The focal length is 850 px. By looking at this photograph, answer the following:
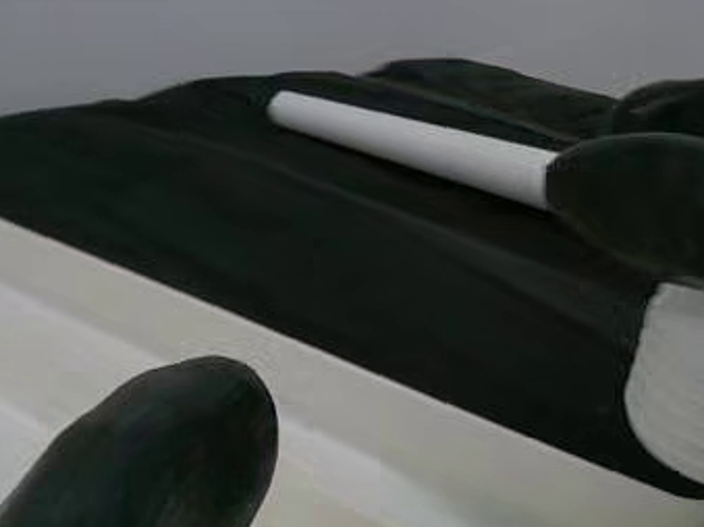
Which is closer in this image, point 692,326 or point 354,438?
point 692,326

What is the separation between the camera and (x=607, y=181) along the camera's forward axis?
0.15 m

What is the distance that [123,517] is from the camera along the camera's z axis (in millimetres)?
68

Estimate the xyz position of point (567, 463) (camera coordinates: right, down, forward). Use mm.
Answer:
(60, 55, 227)

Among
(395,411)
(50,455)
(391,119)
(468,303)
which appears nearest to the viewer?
(50,455)

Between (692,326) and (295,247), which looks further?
(295,247)

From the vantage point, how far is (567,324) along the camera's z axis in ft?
1.17

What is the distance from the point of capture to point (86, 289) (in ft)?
1.10

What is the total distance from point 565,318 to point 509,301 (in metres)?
0.03

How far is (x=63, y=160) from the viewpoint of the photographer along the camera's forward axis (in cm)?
51.5

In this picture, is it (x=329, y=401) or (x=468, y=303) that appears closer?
(x=329, y=401)

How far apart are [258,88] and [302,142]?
7.9 cm

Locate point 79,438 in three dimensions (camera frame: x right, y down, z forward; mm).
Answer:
(-23, 15, 76)

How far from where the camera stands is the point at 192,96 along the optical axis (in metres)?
0.60

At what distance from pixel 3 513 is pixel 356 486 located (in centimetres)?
20.0

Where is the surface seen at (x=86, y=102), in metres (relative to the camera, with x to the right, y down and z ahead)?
(-0.161, -0.098, 0.559)

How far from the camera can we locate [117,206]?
0.47 metres

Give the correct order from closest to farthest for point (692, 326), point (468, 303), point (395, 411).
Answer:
point (692, 326), point (395, 411), point (468, 303)

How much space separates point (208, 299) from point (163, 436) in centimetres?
30.7

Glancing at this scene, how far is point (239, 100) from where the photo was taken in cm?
61.5

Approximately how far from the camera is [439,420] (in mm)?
253

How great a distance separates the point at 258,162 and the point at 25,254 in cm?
19.1

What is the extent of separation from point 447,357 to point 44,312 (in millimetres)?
156
